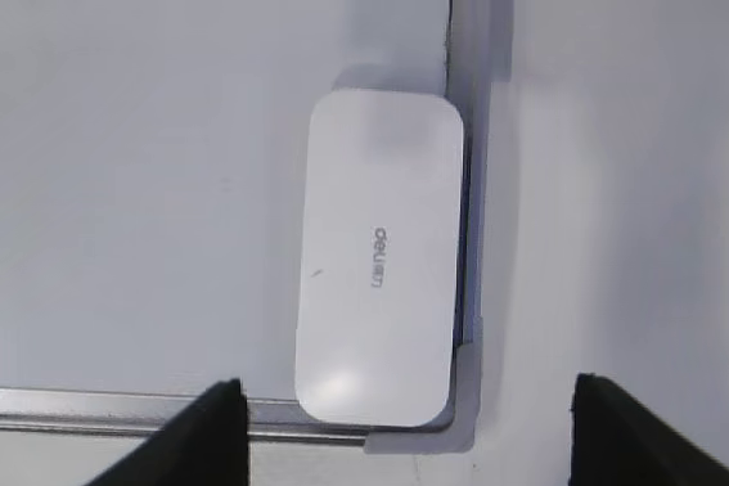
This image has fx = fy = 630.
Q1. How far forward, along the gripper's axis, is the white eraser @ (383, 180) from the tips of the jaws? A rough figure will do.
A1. About 6 in along the axis.

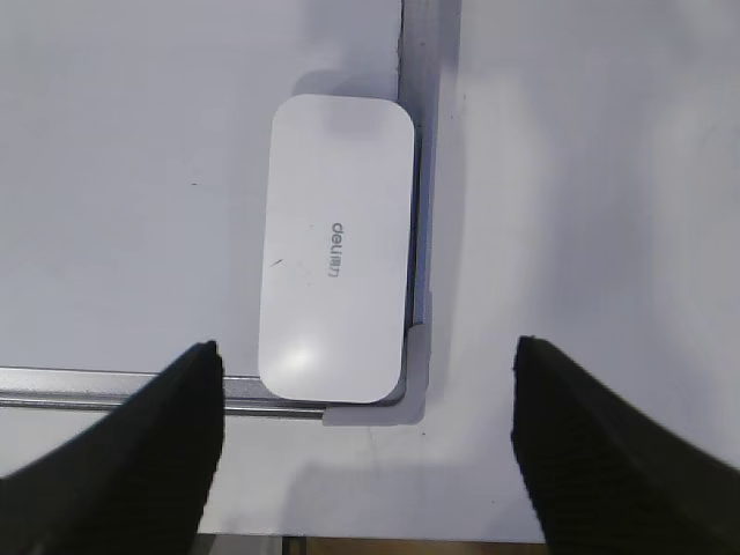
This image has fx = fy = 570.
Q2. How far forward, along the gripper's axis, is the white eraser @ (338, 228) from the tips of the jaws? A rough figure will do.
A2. About 5 in along the axis.

